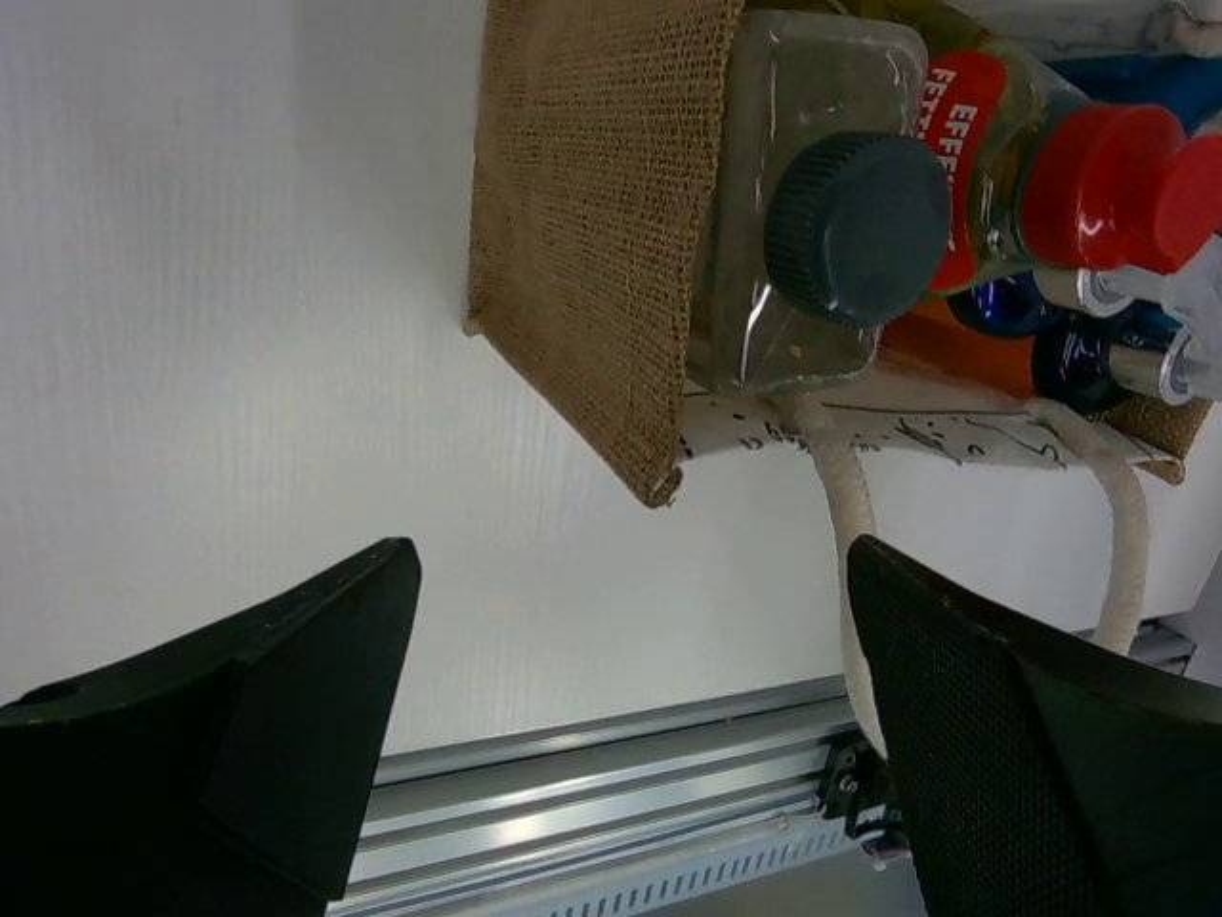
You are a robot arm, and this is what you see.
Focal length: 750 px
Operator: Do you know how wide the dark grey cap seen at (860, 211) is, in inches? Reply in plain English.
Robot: 1.4 inches
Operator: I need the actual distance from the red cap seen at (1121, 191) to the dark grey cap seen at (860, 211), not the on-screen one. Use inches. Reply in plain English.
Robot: 2.0 inches
